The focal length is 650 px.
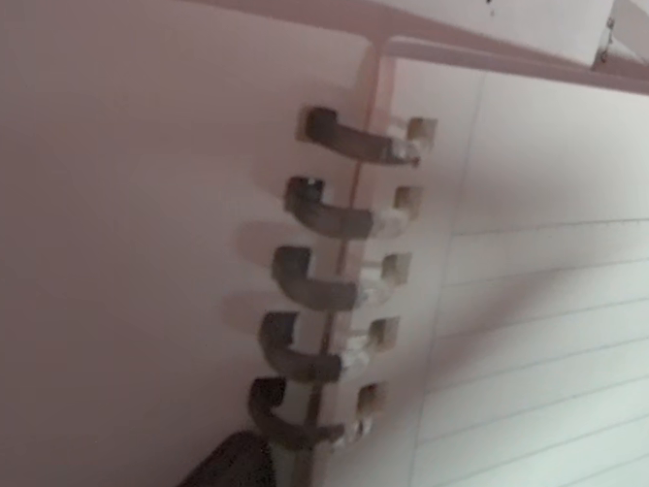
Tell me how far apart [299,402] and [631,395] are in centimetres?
7.3

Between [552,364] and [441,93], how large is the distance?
0.182ft

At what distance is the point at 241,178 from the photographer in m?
0.10

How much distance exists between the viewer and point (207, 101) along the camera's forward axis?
95 mm

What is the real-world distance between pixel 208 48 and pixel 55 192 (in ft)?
0.08

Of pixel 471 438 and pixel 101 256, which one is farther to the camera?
pixel 471 438

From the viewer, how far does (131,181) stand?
0.307 feet

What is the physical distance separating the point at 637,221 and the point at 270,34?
85 millimetres

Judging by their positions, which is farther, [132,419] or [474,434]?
[474,434]

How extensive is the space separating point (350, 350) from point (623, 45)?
0.08 m

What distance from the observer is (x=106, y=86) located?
3.57 inches

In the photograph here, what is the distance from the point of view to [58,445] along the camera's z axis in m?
0.10

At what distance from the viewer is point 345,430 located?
11.1cm

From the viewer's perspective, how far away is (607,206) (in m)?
0.13

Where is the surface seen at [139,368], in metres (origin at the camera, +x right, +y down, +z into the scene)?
(-0.021, 0.014, 0.099)

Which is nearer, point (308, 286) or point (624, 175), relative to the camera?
point (308, 286)

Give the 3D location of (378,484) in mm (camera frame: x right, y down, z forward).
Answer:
(10, 35, 115)

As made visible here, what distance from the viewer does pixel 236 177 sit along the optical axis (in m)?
0.10

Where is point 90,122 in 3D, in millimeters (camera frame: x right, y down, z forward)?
(-27, -15, 91)

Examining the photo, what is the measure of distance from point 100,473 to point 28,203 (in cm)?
3.3

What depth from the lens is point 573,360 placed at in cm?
12.9
